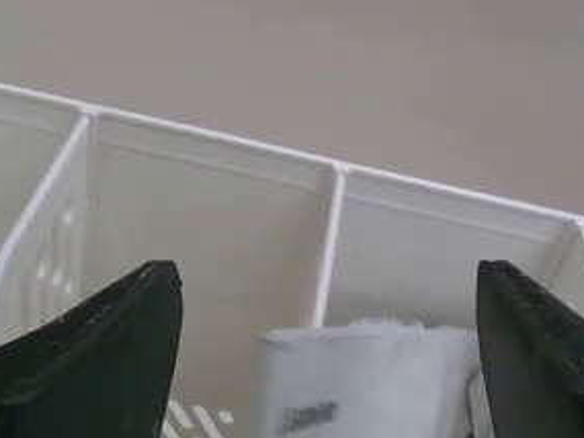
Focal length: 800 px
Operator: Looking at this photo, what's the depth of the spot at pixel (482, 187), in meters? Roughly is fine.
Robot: ~0.54 m.
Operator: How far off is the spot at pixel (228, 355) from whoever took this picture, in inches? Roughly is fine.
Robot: ~12 in.
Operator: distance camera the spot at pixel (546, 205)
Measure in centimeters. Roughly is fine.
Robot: ~55 cm.
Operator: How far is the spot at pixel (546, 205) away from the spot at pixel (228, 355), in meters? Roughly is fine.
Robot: ~0.31 m.
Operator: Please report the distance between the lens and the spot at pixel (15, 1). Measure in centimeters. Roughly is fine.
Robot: ~47 cm.
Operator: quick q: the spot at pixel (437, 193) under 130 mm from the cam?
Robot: No.
